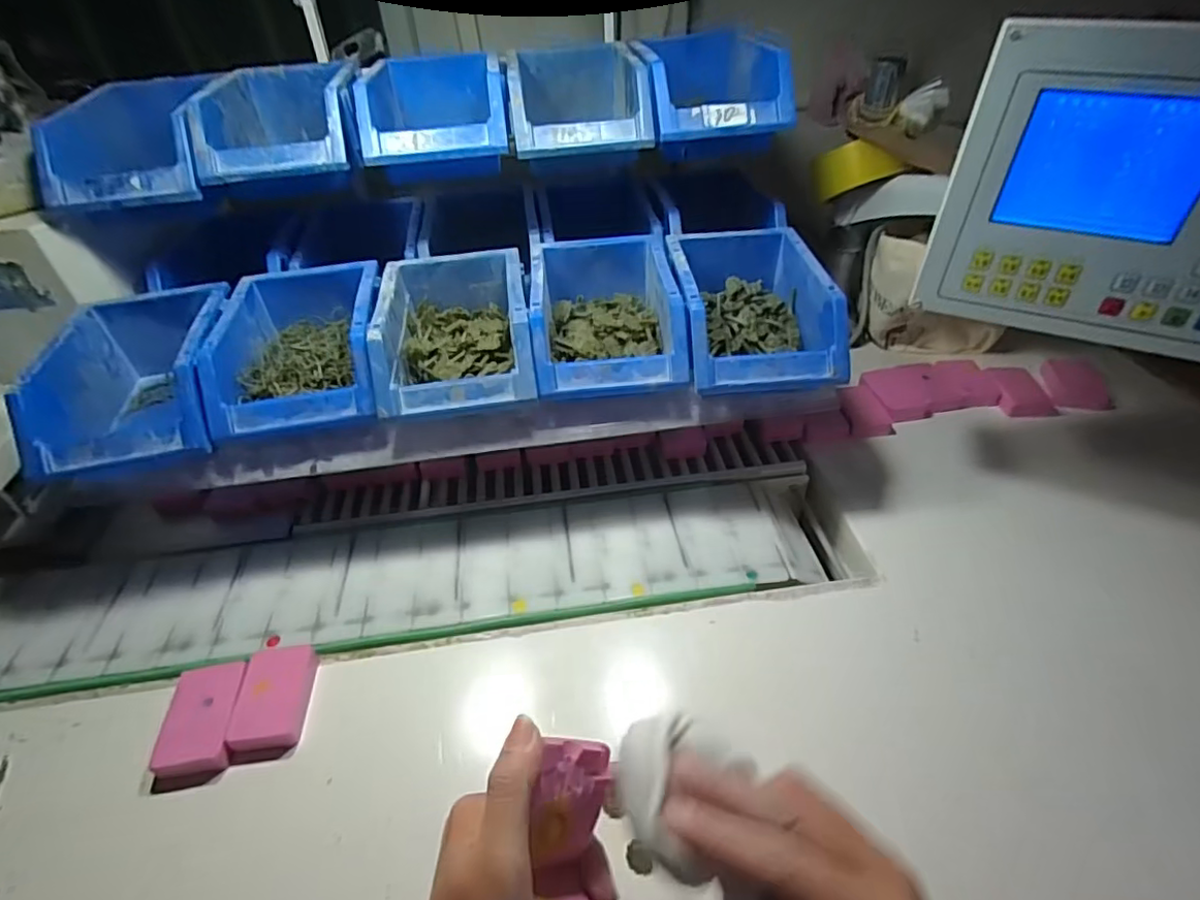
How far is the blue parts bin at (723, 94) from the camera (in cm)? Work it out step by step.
Endpoints: (652, 103), (793, 81)
Physical span ≈ 14.1 cm
Apparent span = √((793 - 652)² + (103 - 81)²) = 143 px
Focal length ≈ 600 px
Depth = focal length × physical span / apparent span = 600 × 14.1 / 143 = 59.2 cm
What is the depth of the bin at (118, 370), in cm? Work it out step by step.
Endpoints: (6, 399), (201, 399)
Physical span ≈ 16.2 cm
Apparent span = 201 - 6 = 195 px
Depth = focal length × physical span / apparent span = 600 × 16.2 / 195 = 49.8 cm
